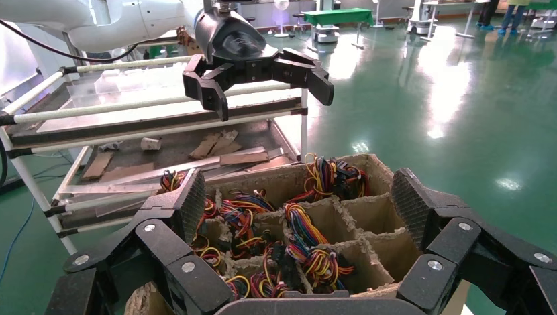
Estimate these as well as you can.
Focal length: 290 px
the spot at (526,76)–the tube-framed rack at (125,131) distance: 5.18 m.
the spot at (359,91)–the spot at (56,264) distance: 3.48 m.
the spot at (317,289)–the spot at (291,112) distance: 0.90 m.
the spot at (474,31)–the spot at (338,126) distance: 5.97 m.
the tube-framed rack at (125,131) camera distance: 1.08 m.
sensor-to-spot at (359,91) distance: 3.80 m.
